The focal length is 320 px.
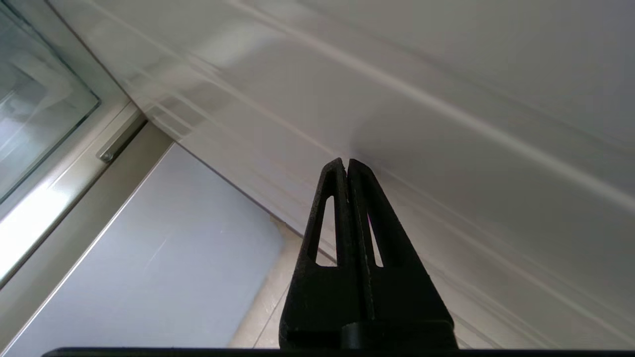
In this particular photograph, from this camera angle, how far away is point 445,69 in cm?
8.2

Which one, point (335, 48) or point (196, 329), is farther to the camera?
point (196, 329)

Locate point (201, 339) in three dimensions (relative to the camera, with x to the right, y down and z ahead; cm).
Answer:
(-28.7, 39.5, 79.1)

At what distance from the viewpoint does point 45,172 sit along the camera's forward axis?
0.386m

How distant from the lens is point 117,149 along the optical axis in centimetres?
45.4

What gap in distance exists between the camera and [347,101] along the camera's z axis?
0.118 metres

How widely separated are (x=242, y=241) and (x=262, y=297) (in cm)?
39.1

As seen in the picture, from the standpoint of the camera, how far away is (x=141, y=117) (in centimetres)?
46.9

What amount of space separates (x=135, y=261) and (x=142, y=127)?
200 mm

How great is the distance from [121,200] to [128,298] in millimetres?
176

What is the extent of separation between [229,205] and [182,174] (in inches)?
7.15

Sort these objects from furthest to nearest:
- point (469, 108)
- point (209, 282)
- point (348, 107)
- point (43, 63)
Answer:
point (209, 282) → point (43, 63) → point (348, 107) → point (469, 108)

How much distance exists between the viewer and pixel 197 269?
0.655 meters

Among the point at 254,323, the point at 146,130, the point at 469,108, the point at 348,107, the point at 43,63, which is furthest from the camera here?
the point at 254,323

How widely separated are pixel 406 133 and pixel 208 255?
64.1 cm

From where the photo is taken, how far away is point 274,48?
4.84 inches

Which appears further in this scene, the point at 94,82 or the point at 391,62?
the point at 94,82

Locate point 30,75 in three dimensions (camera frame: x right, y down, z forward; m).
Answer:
(-0.303, -0.110, 0.339)

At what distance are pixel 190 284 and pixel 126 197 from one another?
0.290m

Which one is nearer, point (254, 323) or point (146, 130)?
point (146, 130)

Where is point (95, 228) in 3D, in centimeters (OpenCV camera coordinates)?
(-28.4, 6.3, 41.1)

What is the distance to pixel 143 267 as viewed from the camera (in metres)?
0.503

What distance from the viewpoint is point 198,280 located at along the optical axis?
2.197 ft
